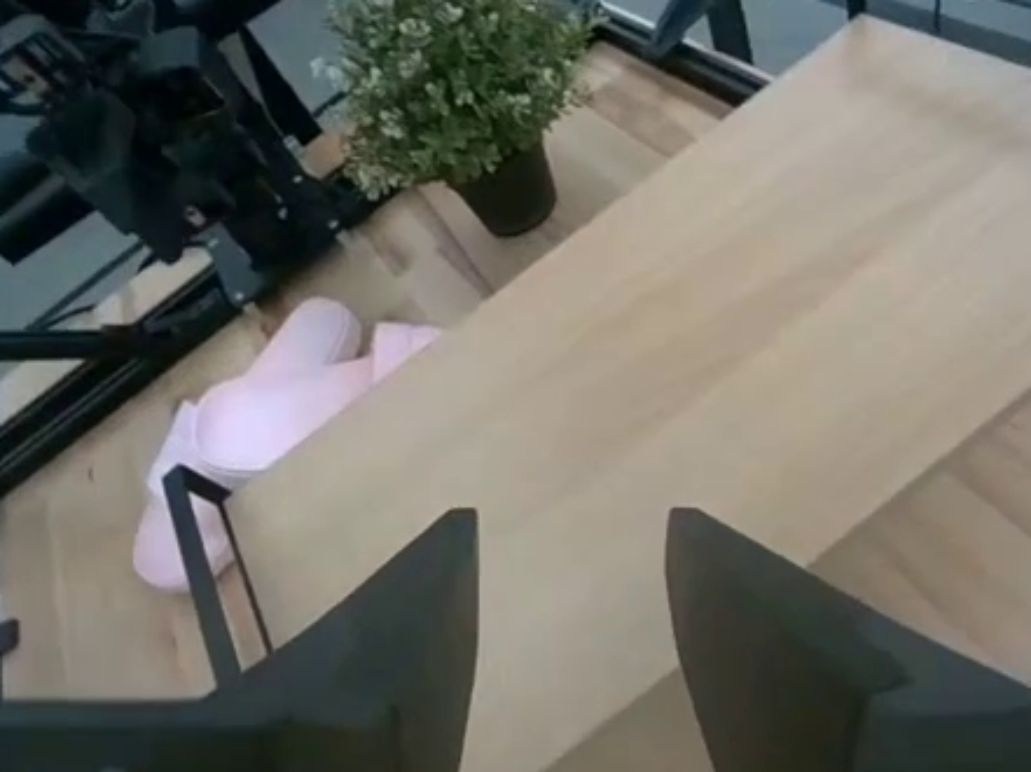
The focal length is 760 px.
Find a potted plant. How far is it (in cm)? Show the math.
Location: (461, 45)
Opposite edges: (322, 65), (560, 115)
Size in pixels = √((560 − 322)² + (115 − 65)²) = 243 px
True size ≈ 15.7 cm
Depth = focal length × true size / size in pixels = 760 × 15.7 / 243 = 49.1 cm
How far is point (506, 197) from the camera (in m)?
0.588
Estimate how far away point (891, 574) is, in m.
0.373
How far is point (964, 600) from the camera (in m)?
0.354
